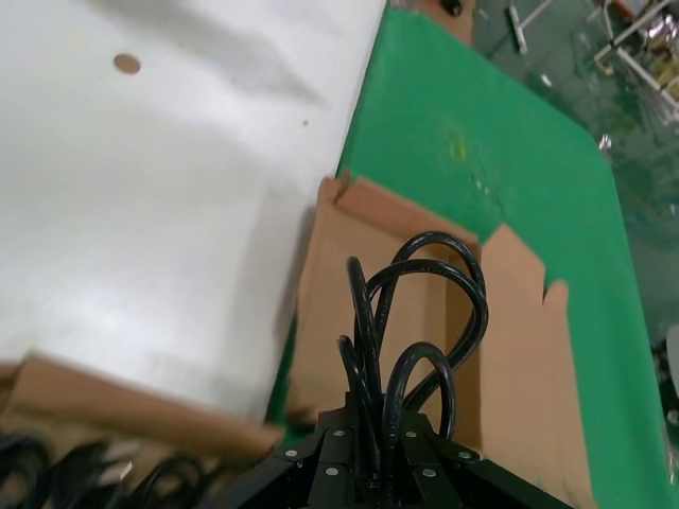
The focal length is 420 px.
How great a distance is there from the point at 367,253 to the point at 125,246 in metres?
0.245

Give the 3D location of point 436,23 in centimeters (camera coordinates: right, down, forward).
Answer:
(17.9, -44.2, 78.0)

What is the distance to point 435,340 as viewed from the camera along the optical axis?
0.473m

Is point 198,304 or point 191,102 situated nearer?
point 198,304

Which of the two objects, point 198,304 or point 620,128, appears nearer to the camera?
point 198,304

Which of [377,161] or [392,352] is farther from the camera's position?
[377,161]

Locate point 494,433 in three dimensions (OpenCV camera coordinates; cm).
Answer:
(15.1, 17.4, 40.8)

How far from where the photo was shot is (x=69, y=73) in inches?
15.85

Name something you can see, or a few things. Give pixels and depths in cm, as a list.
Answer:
- empty box (329, 286): 43.1 cm

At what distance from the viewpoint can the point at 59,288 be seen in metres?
0.325

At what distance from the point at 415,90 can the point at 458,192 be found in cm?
18.5

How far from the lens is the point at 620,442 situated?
1.838 feet

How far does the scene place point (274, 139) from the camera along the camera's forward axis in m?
0.486

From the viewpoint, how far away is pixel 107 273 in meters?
0.345

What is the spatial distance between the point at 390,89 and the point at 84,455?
22.67 inches

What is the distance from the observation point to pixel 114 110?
1.337 feet

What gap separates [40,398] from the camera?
263 mm

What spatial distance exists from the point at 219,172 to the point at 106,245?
5.28 inches
